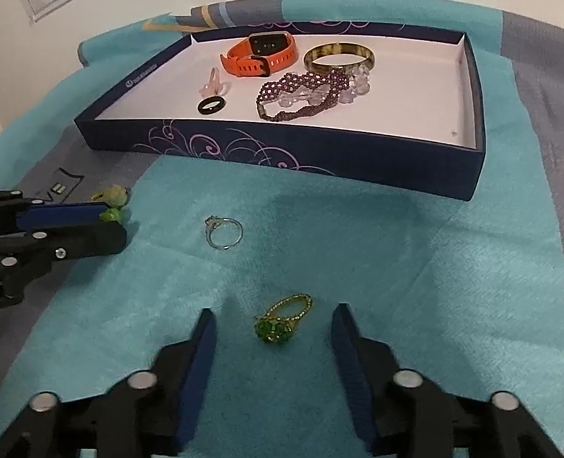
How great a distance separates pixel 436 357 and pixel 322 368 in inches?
1.69

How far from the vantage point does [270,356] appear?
123mm

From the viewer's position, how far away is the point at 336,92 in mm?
219

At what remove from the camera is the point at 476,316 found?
0.115 metres

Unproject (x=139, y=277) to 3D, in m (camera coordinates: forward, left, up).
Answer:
(0.159, 0.072, -0.024)

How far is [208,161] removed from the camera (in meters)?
0.210

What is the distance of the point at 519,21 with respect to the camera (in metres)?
0.238

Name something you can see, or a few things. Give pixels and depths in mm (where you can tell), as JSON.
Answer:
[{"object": "silver ring", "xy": [224, 232]}, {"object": "green stone", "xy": [282, 318], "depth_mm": 129}, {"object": "dark blue tray", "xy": [297, 152], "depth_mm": 176}]

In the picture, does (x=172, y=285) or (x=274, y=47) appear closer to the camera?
(x=172, y=285)

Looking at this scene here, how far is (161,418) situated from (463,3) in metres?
0.414

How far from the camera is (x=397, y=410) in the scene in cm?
6.9

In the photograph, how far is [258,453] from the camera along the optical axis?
98 millimetres

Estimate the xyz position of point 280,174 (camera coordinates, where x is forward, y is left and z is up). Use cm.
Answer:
(18.9, 0.1, 3.1)

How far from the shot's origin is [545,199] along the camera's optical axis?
0.469 ft

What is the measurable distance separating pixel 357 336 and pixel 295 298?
0.141 feet

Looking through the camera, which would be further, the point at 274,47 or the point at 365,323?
the point at 274,47

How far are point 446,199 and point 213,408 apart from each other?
0.142 m

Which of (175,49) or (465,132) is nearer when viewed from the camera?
(465,132)
